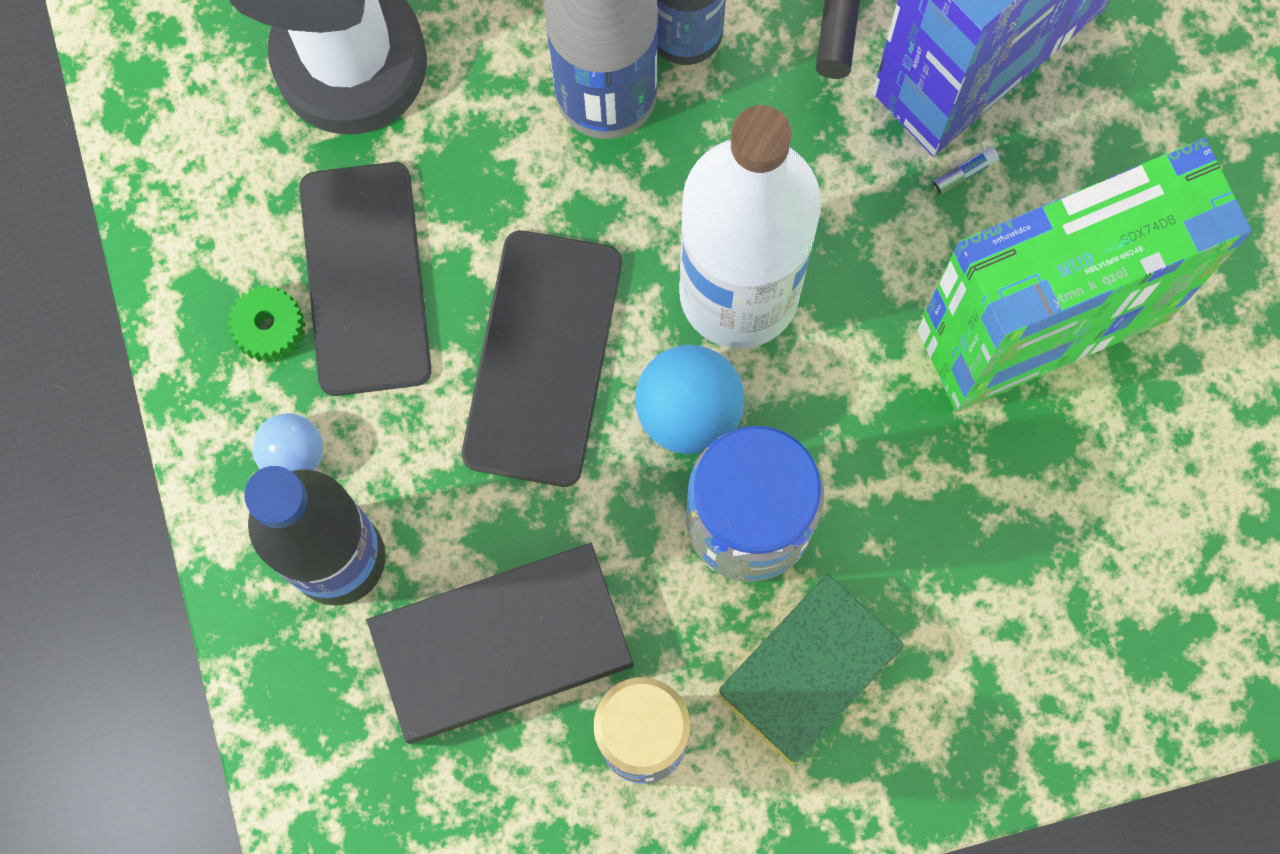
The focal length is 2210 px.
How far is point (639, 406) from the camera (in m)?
1.337
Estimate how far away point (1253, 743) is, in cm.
133.8
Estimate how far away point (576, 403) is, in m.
1.375
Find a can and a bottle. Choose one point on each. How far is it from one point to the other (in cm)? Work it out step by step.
Can: pixel (642, 729), depth ~ 121.0 cm
Bottle: pixel (313, 534), depth ~ 119.3 cm
Difference across the image ~ 20.7 cm
Depth difference = 121.0 - 119.3 = 1.7 cm
Total distance = sqrt(difference across the image**2 + depth difference**2) = sqrt(20.7**2 + 1.7**2) = 20.8 cm
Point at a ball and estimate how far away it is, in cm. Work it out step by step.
Location: (689, 398)
Edges: (644, 428), (733, 366)
Apparent size = sqrt((733 - 644)**2 + (428 - 366)**2) = 108 px
Actual size ~ 6.5 cm
Depth = focal length * actual size / apparent size = 2210 * 6.5 / 108 = 133.0 cm
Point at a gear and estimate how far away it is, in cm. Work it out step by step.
Location: (262, 310)
Edges: (242, 292), (291, 354)
Apparent size = sqrt((291 - 242)**2 + (354 - 292)**2) = 79 px
Actual size ~ 5.0 cm
Depth = focal length * actual size / apparent size = 2210 * 5.0 / 79 = 139.9 cm
